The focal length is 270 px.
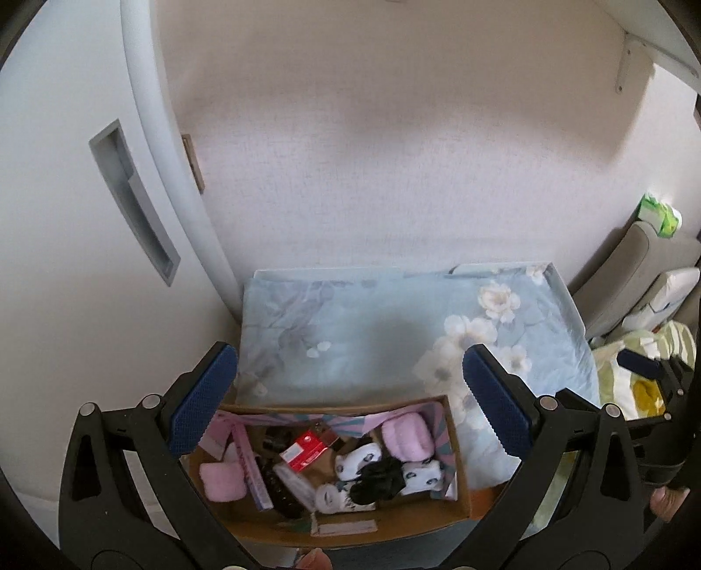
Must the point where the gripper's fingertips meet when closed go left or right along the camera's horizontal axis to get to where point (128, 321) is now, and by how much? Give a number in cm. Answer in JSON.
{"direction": "left", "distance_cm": 23.7}

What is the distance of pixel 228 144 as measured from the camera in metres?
0.299

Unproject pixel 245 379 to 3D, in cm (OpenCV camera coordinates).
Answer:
(-17.1, 16.4, 40.3)

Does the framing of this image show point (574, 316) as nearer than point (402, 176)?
No

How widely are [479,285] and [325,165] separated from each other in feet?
1.354

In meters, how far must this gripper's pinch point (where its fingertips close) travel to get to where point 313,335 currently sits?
0.353

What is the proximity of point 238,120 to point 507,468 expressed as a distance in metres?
0.658

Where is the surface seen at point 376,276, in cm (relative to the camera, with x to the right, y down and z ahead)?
(5.6, -0.8, 53.8)

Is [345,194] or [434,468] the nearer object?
[434,468]

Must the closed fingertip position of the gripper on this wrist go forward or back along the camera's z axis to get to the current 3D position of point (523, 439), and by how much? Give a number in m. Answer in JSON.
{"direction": "back", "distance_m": 0.075}

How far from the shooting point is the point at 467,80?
25.0cm

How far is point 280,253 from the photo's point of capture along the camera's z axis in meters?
0.469

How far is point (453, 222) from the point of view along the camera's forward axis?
44.2 cm

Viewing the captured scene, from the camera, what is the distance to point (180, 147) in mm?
257

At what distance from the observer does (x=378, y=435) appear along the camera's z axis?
0.354m

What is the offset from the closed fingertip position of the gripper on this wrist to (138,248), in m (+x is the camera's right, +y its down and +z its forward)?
(-0.236, -0.070, 0.104)

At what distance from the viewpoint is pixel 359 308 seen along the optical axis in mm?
512

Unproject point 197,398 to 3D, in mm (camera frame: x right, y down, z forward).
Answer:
(-49, 39, 72)

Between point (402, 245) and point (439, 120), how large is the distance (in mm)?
236

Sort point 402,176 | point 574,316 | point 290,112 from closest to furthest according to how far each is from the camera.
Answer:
1. point 290,112
2. point 402,176
3. point 574,316

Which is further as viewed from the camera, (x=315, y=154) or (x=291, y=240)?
(x=291, y=240)

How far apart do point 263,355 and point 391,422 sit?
234mm

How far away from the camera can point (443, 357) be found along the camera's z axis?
45.0 cm

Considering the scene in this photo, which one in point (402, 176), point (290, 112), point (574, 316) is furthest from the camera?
point (574, 316)

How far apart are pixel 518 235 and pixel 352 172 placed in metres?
0.374

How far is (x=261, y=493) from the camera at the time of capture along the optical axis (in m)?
0.268

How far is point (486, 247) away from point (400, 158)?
0.285m
